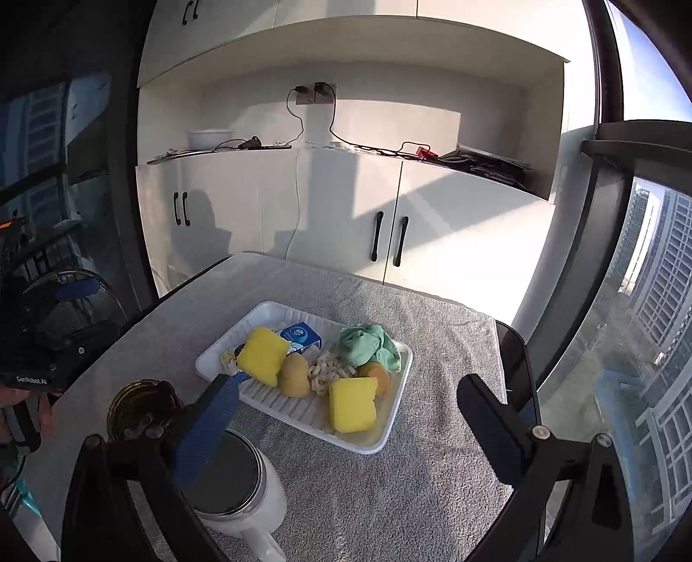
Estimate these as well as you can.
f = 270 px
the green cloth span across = 4.9 centimetres
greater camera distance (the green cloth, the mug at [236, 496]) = the green cloth
